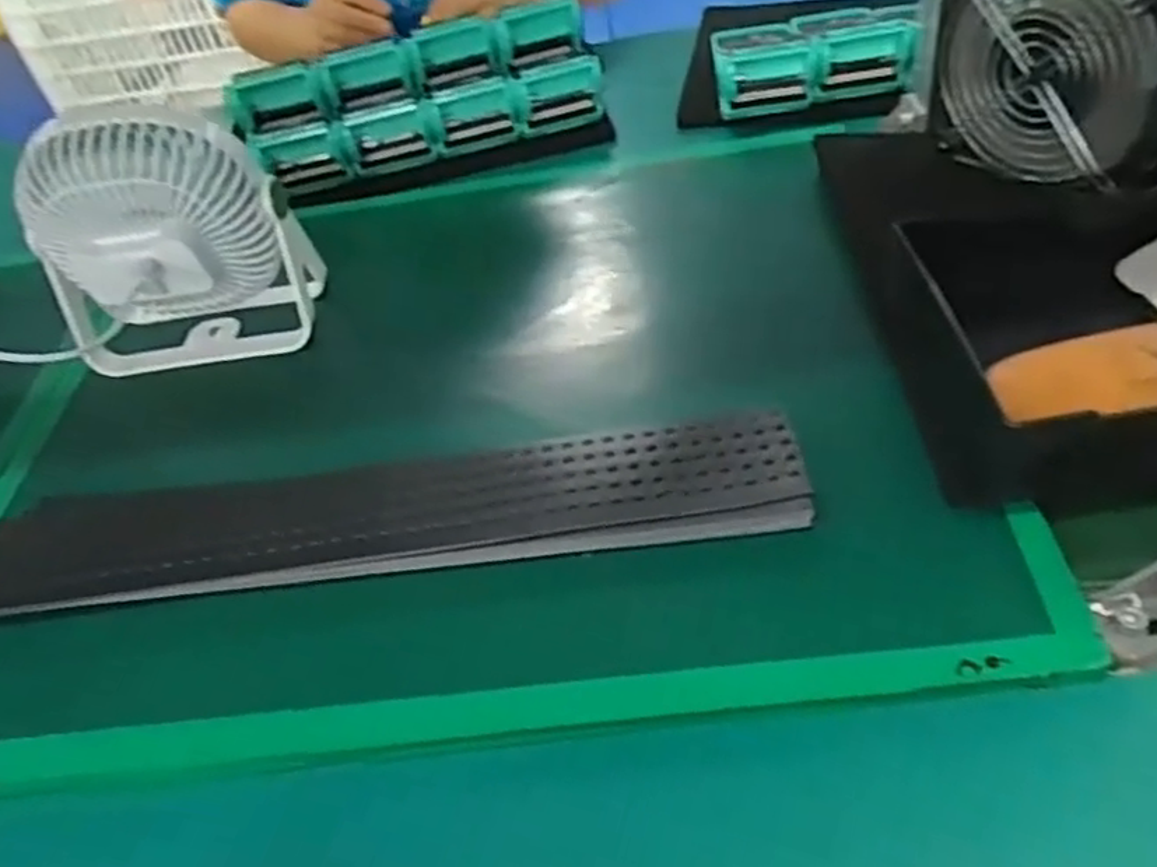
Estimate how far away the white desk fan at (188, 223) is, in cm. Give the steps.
Opposite edges: (24, 239), (311, 241)
True span ≈ 18.6 cm
Apparent span = √((311 - 24)² + (241 - 239)²) = 287 px
Focal length ≈ 920 px
Distance = focal length · true span / apparent span = 920 · 18.6 / 287 = 59.6 cm
